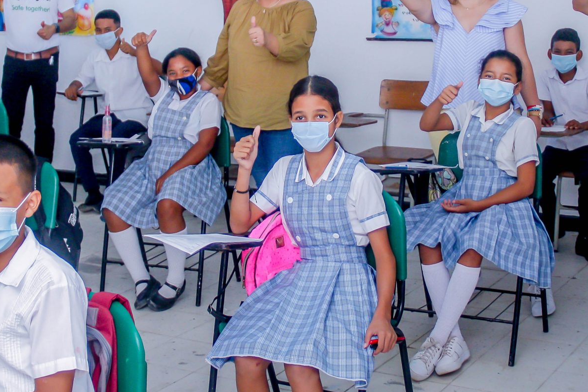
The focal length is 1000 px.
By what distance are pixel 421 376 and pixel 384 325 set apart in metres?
1.06

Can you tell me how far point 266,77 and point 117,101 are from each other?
1.80 meters

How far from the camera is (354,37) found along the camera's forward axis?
6.04 m

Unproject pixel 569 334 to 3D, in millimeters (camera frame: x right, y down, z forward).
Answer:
(1119, 561, 4194)

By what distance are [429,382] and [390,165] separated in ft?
2.64

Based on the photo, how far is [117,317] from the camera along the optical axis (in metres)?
2.05

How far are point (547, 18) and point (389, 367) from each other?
2507 millimetres

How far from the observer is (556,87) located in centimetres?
530

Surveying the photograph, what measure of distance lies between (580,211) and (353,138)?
4.94ft

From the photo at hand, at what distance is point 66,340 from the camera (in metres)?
1.91

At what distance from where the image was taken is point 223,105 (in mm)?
5172

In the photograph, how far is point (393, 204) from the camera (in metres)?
3.02

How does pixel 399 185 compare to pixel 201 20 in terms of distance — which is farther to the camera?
pixel 201 20

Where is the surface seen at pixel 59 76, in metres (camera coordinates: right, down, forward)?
(-1.69, -0.86, 7.13)

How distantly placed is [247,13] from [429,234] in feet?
4.83

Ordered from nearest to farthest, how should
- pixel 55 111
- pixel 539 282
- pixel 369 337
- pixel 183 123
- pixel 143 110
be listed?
pixel 369 337
pixel 539 282
pixel 183 123
pixel 143 110
pixel 55 111

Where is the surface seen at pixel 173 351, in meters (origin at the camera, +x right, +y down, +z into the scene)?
(-0.48, 0.62, 4.06)

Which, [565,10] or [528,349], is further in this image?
[565,10]

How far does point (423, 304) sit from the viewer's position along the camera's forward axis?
461 centimetres

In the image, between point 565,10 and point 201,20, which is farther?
point 201,20

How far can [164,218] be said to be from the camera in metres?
4.52

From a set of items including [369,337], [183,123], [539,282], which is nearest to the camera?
[369,337]

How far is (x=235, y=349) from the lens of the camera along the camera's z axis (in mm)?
2747
